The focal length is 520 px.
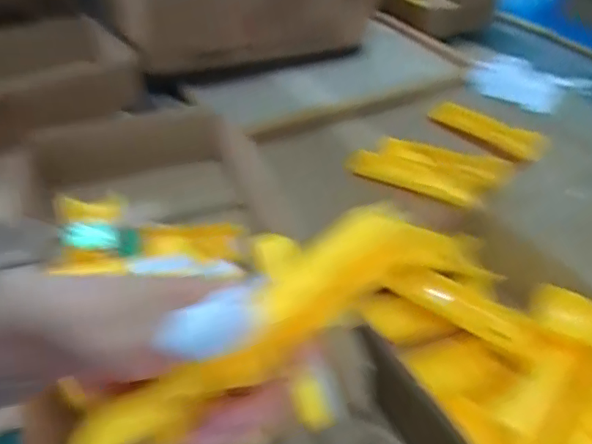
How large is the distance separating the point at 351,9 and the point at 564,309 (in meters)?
0.749

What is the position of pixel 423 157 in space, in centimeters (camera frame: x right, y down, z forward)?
(17.3, -8.8, 70.7)

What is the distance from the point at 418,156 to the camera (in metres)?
0.705

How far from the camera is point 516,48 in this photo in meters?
1.260

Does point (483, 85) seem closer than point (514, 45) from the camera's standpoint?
Yes

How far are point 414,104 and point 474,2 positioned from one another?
1.629ft

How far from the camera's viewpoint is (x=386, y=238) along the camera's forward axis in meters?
0.213

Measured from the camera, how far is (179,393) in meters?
0.209

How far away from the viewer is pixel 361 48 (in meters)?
1.025

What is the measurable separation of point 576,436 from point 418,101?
611 mm

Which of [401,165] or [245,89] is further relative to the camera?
[245,89]

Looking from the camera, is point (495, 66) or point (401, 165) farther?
point (495, 66)

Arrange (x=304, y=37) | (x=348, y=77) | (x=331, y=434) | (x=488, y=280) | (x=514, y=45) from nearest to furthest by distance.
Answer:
(x=331, y=434)
(x=488, y=280)
(x=304, y=37)
(x=348, y=77)
(x=514, y=45)

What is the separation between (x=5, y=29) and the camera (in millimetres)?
742

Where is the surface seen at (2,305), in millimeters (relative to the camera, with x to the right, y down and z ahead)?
(-130, 37, 231)

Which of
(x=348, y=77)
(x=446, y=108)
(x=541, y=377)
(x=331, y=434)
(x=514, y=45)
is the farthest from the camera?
(x=514, y=45)

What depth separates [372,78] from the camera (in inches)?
43.25

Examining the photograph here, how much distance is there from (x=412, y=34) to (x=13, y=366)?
1.060 meters

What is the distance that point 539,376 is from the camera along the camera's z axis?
0.402m

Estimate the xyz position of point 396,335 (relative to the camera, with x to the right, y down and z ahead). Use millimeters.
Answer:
(93, 104, 479)

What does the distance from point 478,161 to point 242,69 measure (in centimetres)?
41.6

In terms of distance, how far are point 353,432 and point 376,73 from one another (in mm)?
895

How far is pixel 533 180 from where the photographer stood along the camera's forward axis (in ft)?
2.358
